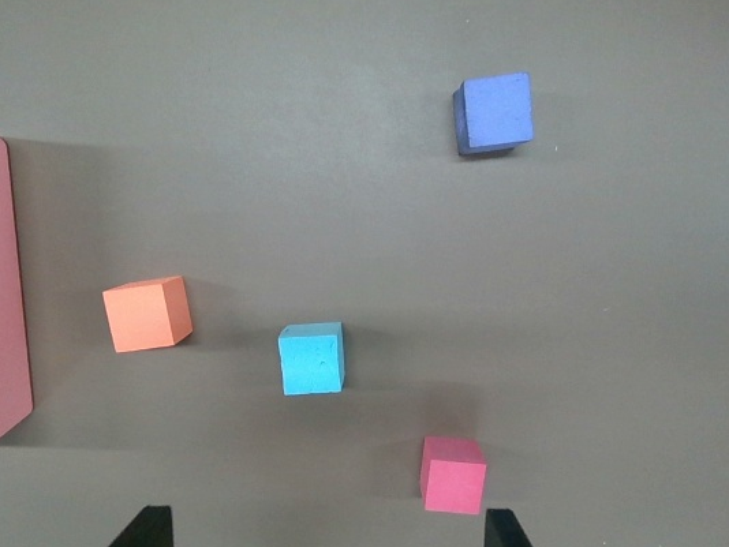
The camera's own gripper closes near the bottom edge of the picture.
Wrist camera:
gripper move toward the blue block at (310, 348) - left by 0.043 m; up by 0.004 m; forward by 0.355 m
